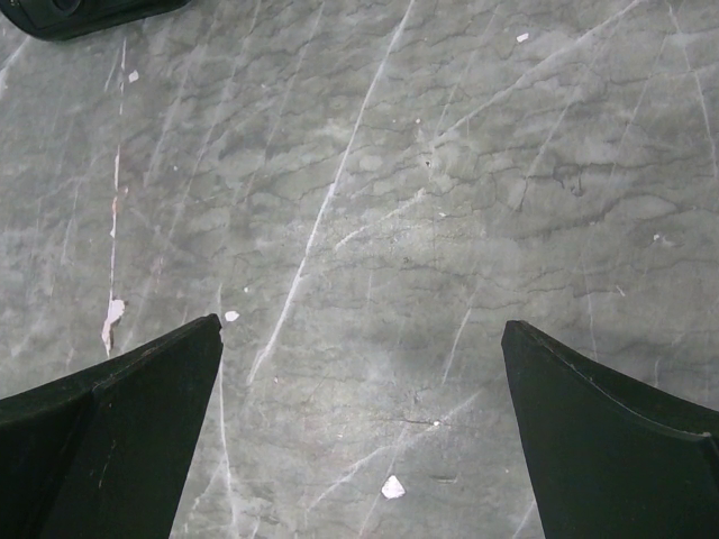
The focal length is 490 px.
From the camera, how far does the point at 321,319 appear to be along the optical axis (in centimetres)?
21.3

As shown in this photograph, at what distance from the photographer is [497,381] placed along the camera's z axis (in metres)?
0.180

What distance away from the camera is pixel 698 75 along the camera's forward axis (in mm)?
152

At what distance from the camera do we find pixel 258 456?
228mm

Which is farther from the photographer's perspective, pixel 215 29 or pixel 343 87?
pixel 215 29

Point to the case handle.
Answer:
(84, 11)

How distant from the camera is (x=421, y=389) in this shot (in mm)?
193

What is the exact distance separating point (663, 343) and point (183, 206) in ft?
0.714

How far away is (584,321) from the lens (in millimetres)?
167

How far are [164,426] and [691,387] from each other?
15.7cm

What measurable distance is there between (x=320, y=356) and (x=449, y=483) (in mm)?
73

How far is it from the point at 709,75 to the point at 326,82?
143mm

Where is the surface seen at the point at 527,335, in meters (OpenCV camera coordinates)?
(0.044, 0.017, 0.125)

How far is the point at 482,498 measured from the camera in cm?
18.3

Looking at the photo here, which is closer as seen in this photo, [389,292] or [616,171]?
[616,171]

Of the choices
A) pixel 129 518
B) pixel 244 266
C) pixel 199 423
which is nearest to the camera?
pixel 129 518

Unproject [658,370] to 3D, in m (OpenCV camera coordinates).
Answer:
(0.099, 0.033, 0.157)

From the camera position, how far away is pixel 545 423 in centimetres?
11.0
